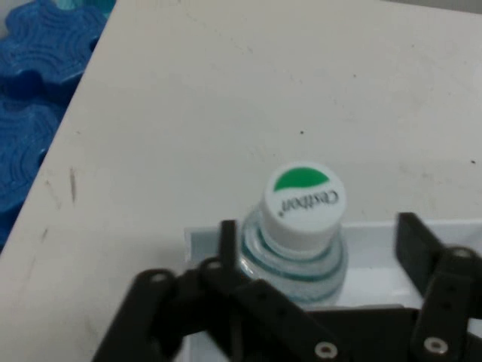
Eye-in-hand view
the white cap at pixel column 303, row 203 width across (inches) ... 1.1
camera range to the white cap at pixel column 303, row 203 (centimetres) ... 16.2
